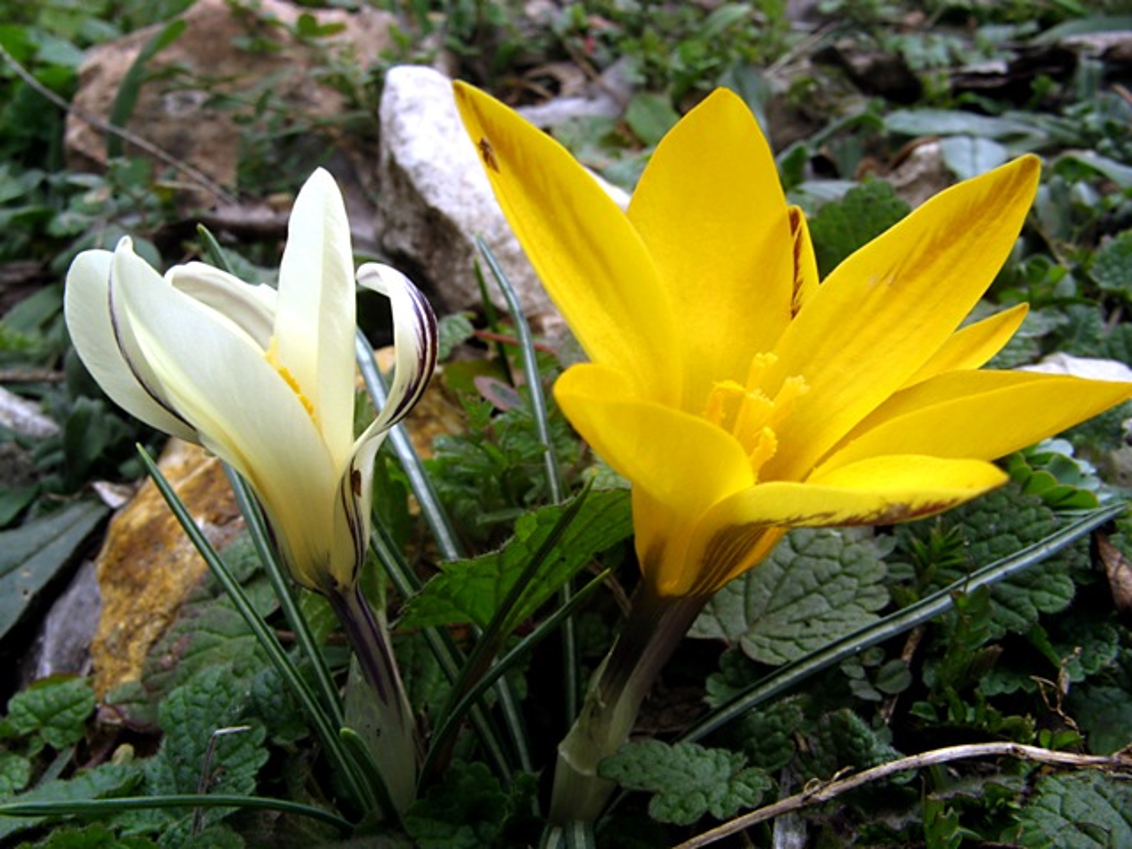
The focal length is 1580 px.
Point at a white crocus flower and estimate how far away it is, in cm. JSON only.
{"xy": [260, 372], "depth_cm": 14.9}
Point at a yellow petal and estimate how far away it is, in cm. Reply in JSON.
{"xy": [895, 308], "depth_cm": 16.2}
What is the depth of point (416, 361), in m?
0.152
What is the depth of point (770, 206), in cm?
16.2
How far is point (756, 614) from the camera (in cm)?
19.9
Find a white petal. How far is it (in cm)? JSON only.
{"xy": [244, 416], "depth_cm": 15.2}
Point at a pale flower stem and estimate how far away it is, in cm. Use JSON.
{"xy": [618, 701], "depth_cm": 17.0}
